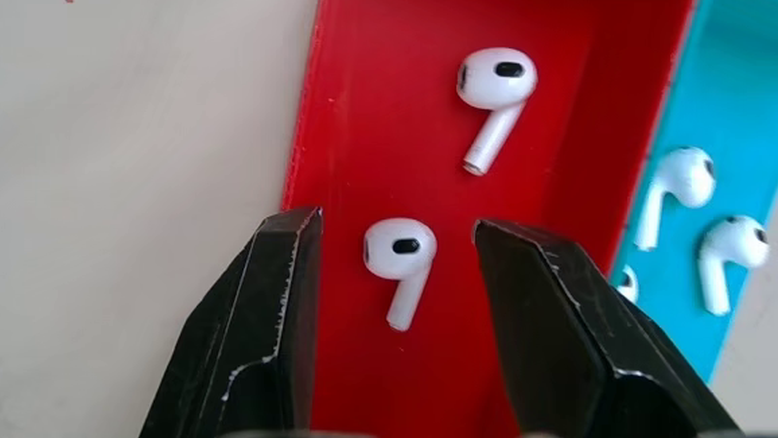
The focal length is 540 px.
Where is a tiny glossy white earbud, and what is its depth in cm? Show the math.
Position in the image: (735, 239)
Endpoints: (702, 293), (755, 221)
Apparent size = sqrt((755 - 702)^2 + (293 - 221)^2) = 89 px
Actual size ≈ 2.5 cm
Depth = focal length * actual size / apparent size = 540 * 2.5 / 89 = 15.2 cm
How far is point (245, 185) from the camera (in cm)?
13.3
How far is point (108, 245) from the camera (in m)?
0.13
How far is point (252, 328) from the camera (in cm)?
6.5
